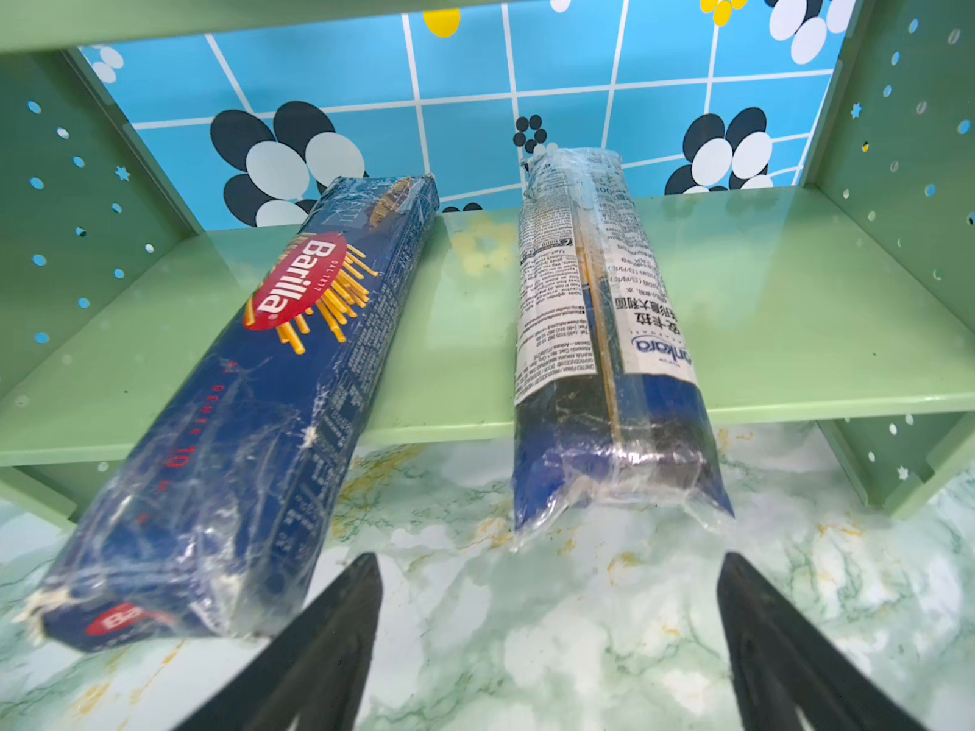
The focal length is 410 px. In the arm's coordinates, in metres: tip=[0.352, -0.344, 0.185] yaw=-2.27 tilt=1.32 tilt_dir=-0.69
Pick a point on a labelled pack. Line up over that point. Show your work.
Labelled pack: pixel (599, 354)
Where the gripper would land: (555, 718)
Error right in the picture ≈ 0.024 m
Error up in the picture ≈ 0.082 m
Picture right, in the arm's axes = (cos(yaw), sin(yaw)) = (cos(-2.27), sin(-2.27)) = (-0.644, -0.765)
Picture up, in the arm's axes = (-sin(yaw), cos(yaw)) = (0.765, -0.644)
Move = error right * picture right + error up * picture up = 0.024 * (-0.644, -0.765) + 0.082 * (0.765, -0.644) = (0.047, -0.071) m
Target = tip + move = (0.352, -0.344) + (0.047, -0.071) = (0.399, -0.415) m
Length of the move = sqrt(0.047^2 + (-0.071)^2) = 0.085 m
Lined up to begin with (within 0.02 m)? 0.085 >= 0.02, so no
